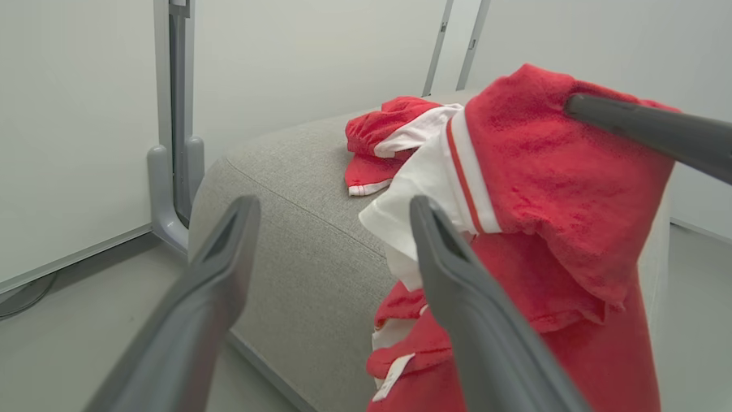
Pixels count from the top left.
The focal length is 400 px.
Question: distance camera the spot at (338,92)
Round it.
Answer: about 43 inches

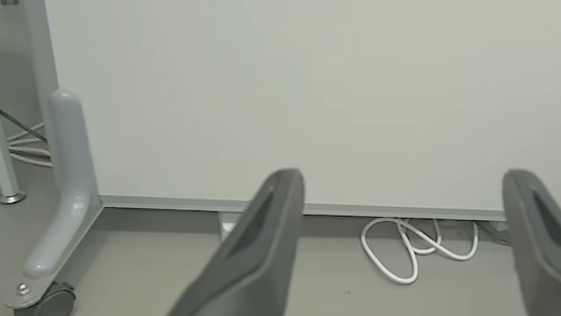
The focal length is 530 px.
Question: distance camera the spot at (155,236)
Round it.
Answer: about 35 inches

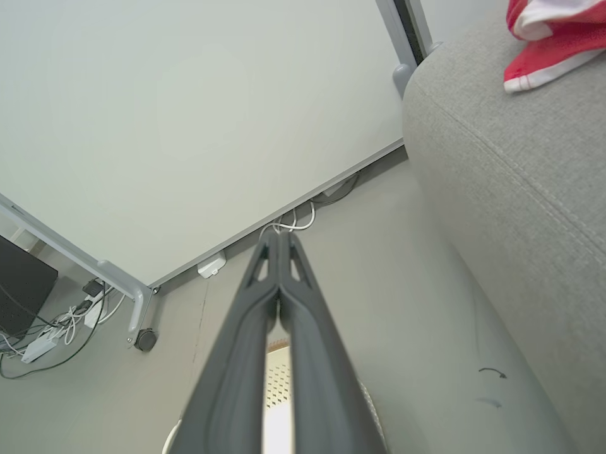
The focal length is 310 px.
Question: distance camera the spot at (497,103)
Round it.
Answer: about 11 inches

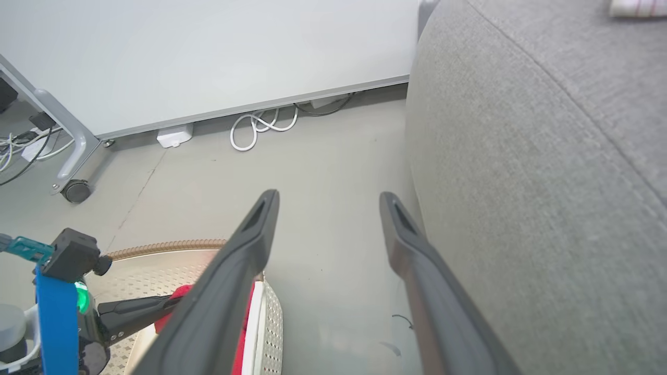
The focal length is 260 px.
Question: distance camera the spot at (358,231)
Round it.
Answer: about 18 inches

